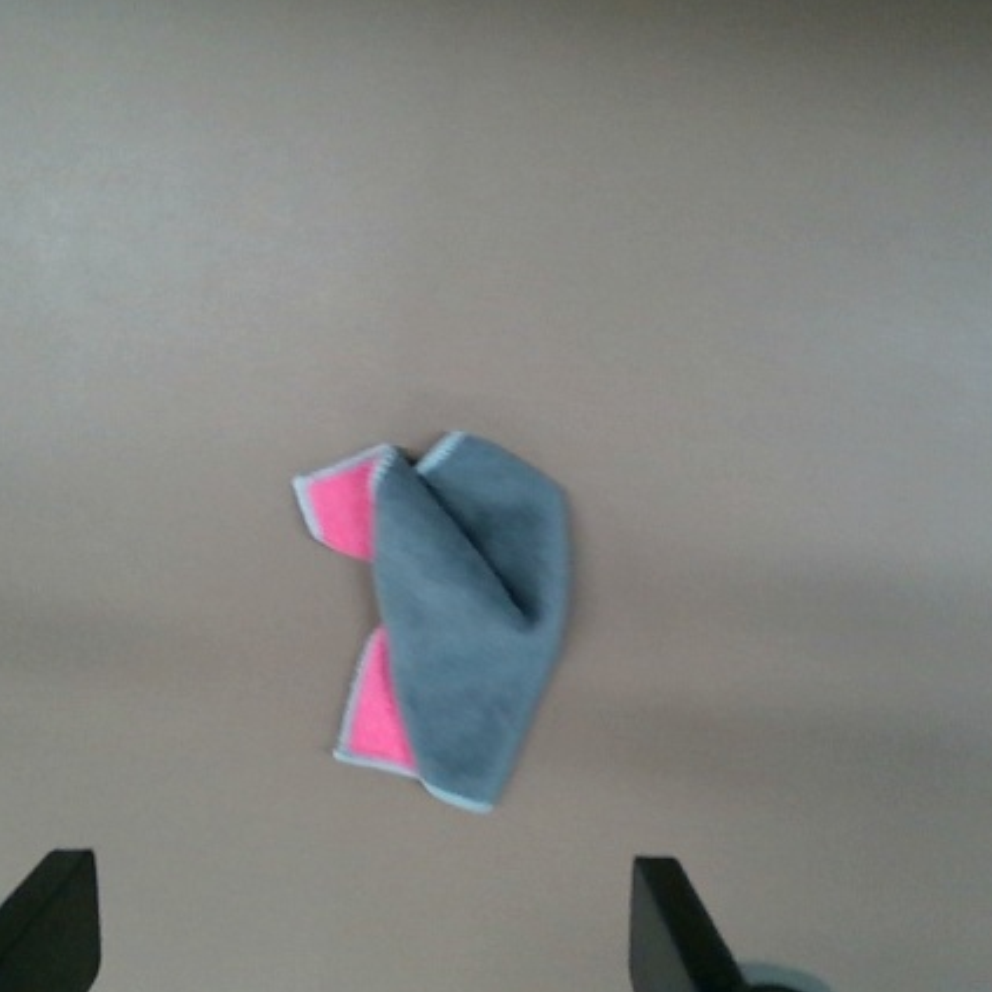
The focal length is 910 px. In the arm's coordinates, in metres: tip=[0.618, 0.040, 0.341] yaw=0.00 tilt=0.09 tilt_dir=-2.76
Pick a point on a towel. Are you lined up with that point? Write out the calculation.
Towel: at (460, 531)
Spot straight below the gripper: (454, 572)
Error right in the image ≈ 0.003 m
Error up in the image ≈ 0.019 m
Image right, in the arm's axes = (cos(yaw), sin(yaw)) = (cos(0.00), sin(0.00)) = (1.000, 0.000)
Image up, in the arm's axes = (-sin(yaw), cos(yaw)) = (0.000, 1.000)
Move = error right × image right + error up × image up = 0.003 × (1.000, 0.000) + 0.019 × (0.000, 1.000) = (0.003, 0.019) m
New position = tip + move = (0.618, 0.040) + (0.003, 0.019) = (0.621, 0.059) m
Length of the move = √(0.003² + 0.019²) = 0.019 m
Lined up (within 0.02 m)? 0.019 < 0.02, so yes
